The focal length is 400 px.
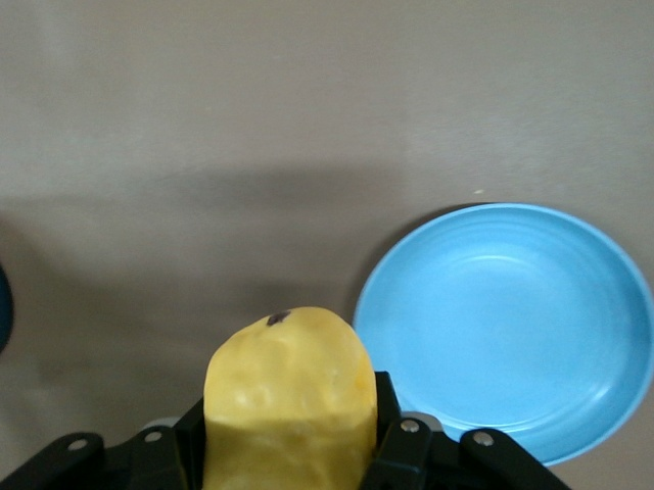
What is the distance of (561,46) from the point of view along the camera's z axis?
252 millimetres

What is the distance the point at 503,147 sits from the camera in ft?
0.881

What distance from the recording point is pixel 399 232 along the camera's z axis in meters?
0.291

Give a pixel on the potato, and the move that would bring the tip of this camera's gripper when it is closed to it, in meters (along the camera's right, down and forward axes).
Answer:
(289, 404), offset (0.000, -0.016, -0.056)

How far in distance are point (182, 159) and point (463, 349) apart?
260 mm

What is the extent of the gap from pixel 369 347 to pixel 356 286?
0.153 ft

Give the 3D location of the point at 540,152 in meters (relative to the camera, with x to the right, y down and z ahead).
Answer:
(0.142, -0.064, 0.265)

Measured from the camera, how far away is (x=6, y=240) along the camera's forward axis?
353mm

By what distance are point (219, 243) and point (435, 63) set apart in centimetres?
20.8

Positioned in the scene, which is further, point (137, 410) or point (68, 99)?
point (137, 410)

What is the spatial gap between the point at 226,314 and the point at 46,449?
223 mm

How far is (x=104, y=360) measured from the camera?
1.176 ft

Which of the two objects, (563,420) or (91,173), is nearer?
(563,420)

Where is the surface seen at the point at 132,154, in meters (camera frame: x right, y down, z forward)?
(-0.159, -0.074, 0.317)

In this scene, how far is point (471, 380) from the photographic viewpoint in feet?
0.961

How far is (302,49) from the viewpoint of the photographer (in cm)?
28.0

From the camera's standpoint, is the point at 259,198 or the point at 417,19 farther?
the point at 259,198

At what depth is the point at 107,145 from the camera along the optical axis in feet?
1.048

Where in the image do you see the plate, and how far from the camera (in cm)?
[505,328], 28.4 cm
